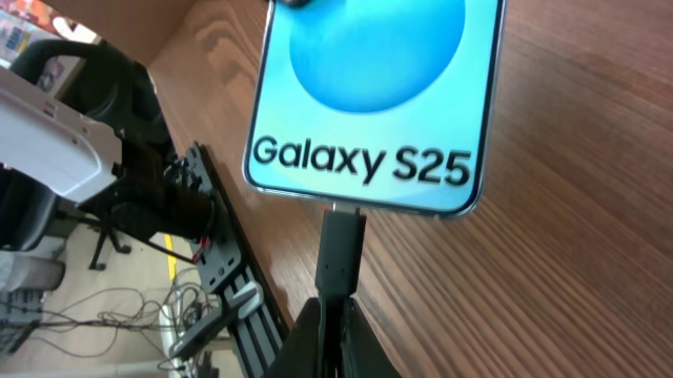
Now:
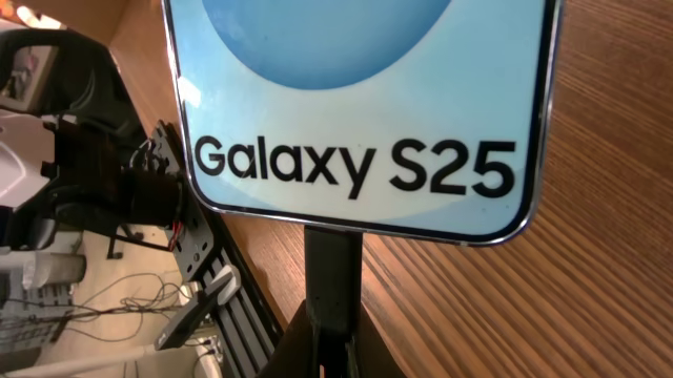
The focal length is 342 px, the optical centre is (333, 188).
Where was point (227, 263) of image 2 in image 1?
[251, 279]
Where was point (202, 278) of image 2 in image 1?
[222, 292]
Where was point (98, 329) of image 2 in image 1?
[66, 342]
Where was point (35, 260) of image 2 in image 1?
[12, 262]
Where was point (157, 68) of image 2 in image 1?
[195, 94]
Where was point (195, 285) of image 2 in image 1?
[214, 298]
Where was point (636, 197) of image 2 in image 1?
[622, 255]
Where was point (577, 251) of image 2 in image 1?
[573, 295]
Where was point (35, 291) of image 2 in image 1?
[5, 294]
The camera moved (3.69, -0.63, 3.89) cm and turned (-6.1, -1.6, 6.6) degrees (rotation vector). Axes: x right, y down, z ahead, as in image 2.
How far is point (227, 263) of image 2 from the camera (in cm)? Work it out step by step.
Match in image 1: (251, 279)
Lens distortion: small
Corrected for the turn = (251, 279) rotated by (6.1, 1.6, -6.6) degrees = (271, 249)
Shift in x = 271 - 227 = 44 px
Pixels from centre = 271 - 333 = -62 px
Depth = (focal length * move right - pixels from centre * move ahead) / shift = (342 * 3.69 - (-62) * 3.89) / 44 = (1261.98 - (-241.18)) / 44 = 1503.16 / 44 = 34.2 cm
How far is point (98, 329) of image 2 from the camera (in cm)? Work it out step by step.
Match in image 1: (66, 342)
Lens distortion: small
Corrected for the turn = (66, 342) rotated by (6.1, 1.6, -6.6) degrees = (108, 324)
Shift in x = 108 - 98 = 10 px
Pixels from centre = 108 - 333 = -225 px
Depth = (focal length * move right - pixels from centre * move ahead) / shift = (342 * 3.69 - (-225) * 3.89) / 10 = (1261.98 - (-875.25)) / 10 = 2137.23 / 10 = 213.7 cm
